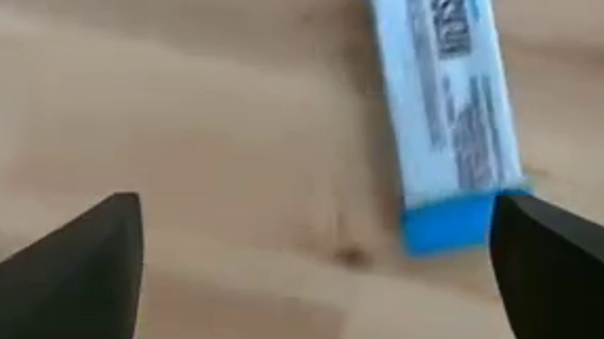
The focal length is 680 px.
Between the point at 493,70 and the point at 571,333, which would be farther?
the point at 493,70

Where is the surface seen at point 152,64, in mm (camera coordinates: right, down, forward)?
(-40, -28, 177)

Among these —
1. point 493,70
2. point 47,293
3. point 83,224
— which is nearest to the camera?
point 47,293

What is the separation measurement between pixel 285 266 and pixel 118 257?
97 mm

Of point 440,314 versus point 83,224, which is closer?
point 83,224

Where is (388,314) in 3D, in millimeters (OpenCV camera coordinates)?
(23, 38, 189)

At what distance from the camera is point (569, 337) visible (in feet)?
0.29

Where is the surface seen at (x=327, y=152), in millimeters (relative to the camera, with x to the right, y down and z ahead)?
(6, -5, 183)

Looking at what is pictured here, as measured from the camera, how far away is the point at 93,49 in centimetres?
17.6

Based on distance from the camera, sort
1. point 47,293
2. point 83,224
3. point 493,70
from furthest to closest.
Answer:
point 493,70 > point 83,224 > point 47,293

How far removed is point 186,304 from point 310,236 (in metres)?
0.04

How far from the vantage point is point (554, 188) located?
187 mm

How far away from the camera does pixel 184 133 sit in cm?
18.0

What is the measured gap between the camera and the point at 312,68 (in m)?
0.18

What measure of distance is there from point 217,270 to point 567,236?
0.11 meters

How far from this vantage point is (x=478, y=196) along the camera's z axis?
17.7cm

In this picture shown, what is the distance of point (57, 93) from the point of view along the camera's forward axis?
177mm

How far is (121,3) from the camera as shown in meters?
0.17

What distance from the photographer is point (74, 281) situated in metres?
0.08

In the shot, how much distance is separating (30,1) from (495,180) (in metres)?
0.13

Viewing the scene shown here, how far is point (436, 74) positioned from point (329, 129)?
0.03m

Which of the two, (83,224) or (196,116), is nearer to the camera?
(83,224)
